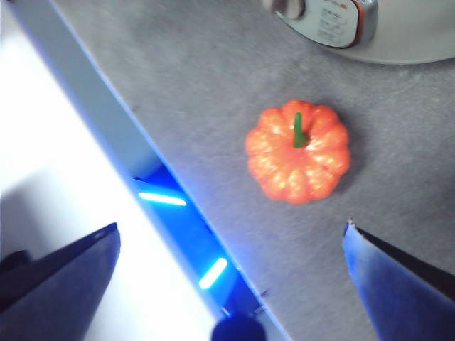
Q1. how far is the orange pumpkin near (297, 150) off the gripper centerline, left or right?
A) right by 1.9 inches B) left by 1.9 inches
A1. A)

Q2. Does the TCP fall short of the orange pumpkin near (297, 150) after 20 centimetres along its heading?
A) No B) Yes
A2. A)

